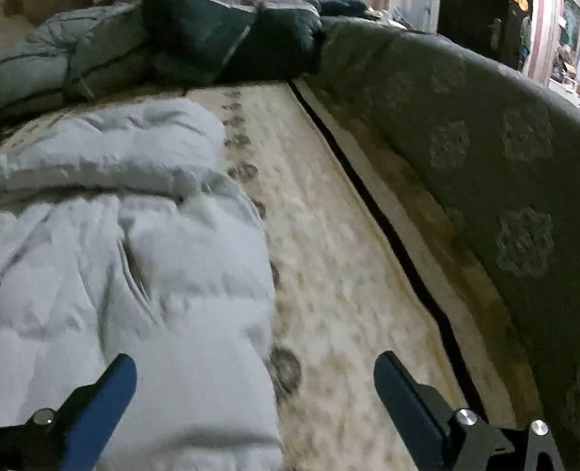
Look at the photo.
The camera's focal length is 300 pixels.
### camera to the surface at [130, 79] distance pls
About 32.7 inches

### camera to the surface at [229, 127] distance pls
About 22.6 inches

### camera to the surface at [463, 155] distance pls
About 13.5 inches

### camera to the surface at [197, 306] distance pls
About 7.6 inches

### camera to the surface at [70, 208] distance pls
About 10.2 inches

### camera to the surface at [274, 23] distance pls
About 29.5 inches

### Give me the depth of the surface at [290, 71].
About 33.0 inches

